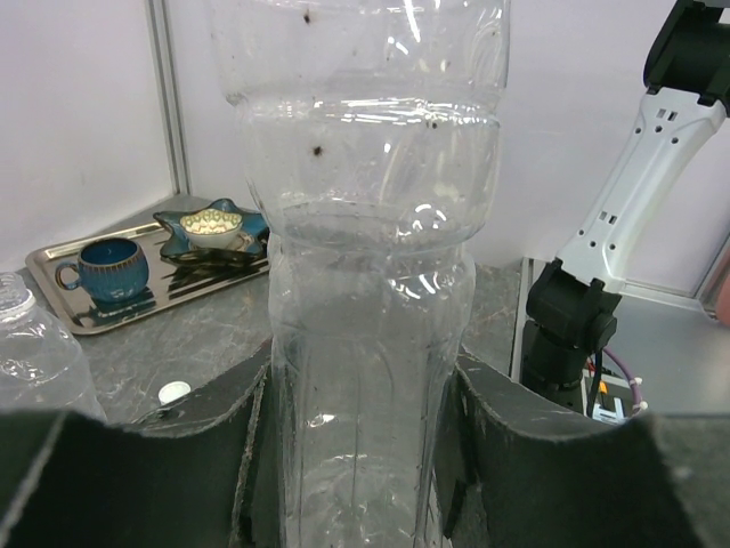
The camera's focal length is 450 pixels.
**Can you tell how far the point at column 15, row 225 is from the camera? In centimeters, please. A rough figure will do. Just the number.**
66

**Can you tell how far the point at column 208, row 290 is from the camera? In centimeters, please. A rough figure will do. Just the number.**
64

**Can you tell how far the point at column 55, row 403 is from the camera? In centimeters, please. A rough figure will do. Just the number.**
31

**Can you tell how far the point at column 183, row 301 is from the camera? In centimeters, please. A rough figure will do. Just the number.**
61

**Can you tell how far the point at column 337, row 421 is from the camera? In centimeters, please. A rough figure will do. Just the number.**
10

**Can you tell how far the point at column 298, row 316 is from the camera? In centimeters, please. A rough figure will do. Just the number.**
9

